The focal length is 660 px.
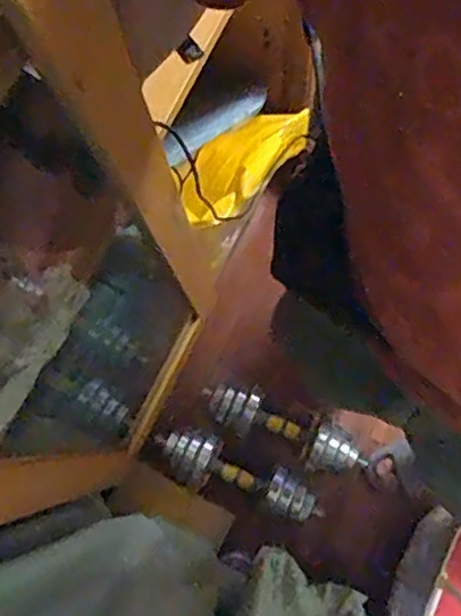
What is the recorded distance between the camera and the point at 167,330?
5.002ft

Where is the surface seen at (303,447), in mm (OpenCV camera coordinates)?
(163, 298, 1473)

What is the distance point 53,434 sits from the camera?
56.08 inches

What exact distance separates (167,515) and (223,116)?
80.4cm

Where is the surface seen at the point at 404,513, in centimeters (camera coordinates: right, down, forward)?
(38.1, 43.9, 146.8)

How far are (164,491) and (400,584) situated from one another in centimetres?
50.9

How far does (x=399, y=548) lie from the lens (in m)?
1.422

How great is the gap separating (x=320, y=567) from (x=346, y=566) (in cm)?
5.3

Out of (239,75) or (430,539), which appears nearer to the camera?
(239,75)

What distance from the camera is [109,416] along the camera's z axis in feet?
4.798

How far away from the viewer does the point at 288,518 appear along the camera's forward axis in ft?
4.645

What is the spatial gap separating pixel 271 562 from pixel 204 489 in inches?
9.37

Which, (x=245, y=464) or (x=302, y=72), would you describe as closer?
(x=302, y=72)

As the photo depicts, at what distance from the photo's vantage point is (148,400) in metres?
1.365

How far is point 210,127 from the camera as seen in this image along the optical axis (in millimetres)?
1172

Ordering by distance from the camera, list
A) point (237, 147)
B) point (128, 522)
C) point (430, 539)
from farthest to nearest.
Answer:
point (430, 539) > point (128, 522) > point (237, 147)

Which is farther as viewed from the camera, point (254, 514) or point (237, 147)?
point (254, 514)

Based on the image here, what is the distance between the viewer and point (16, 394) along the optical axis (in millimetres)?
665

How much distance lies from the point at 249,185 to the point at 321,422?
65.0cm

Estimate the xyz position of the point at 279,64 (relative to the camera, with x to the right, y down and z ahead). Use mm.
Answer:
(97, -477, 1250)

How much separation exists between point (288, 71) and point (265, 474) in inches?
33.26

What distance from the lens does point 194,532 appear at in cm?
139.9

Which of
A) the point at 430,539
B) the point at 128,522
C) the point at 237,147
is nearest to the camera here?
the point at 237,147
